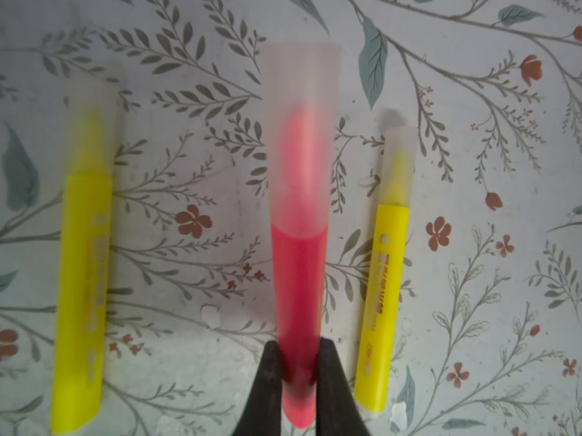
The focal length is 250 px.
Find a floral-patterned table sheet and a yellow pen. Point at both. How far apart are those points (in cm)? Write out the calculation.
Floral-patterned table sheet: pixel (528, 84), depth ≈ 14.2 cm
Yellow pen: pixel (401, 136), depth ≈ 12.7 cm
Gap in the image plane ≈ 8.6 cm
Depth gap = 14.2 − 12.7 = 1.5 cm
Total distance = √(gap in the image plane² + depth gap²) = √(8.6² + 1.5²) = 8.7 cm
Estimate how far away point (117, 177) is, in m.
0.11
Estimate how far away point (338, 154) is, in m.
0.12
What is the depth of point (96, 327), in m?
0.10
